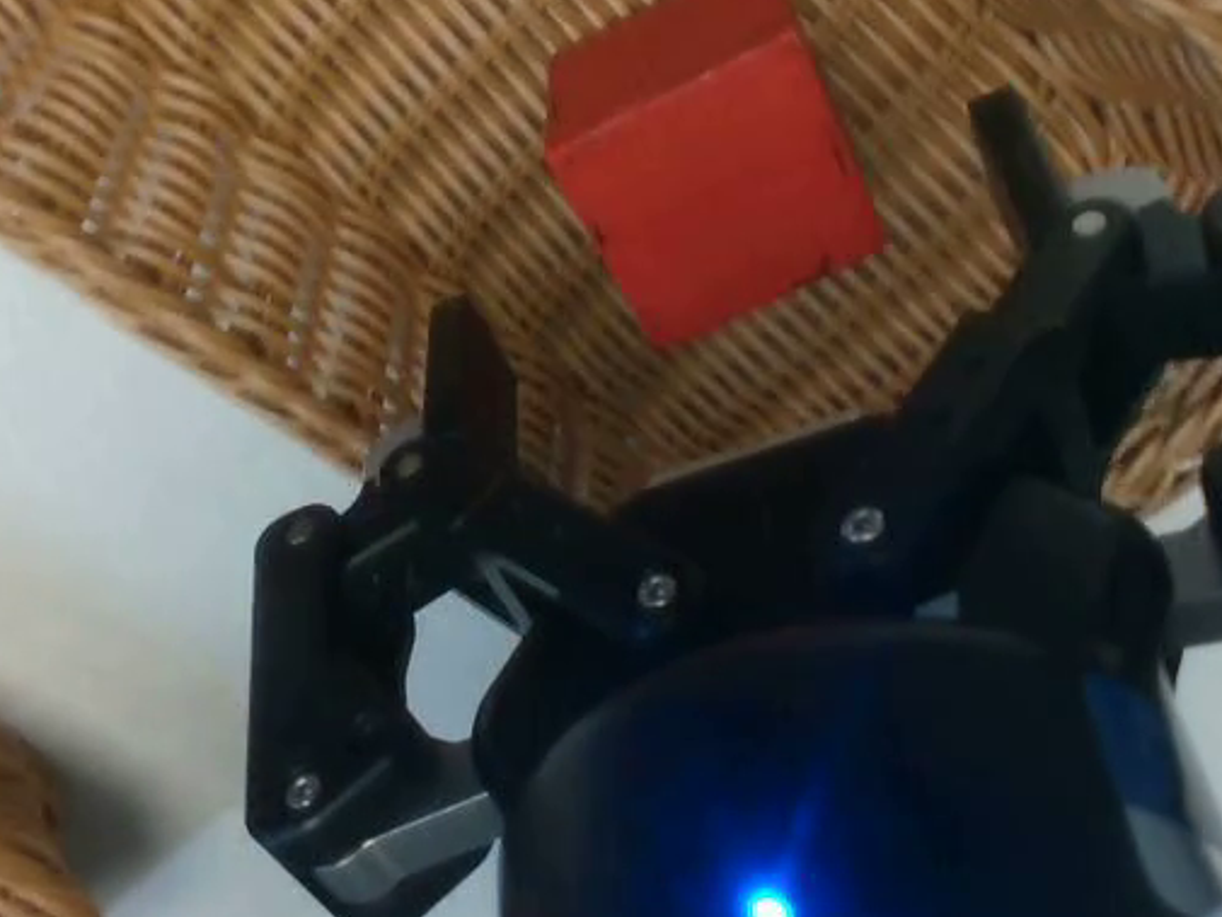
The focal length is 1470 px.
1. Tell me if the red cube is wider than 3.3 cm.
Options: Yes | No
Yes
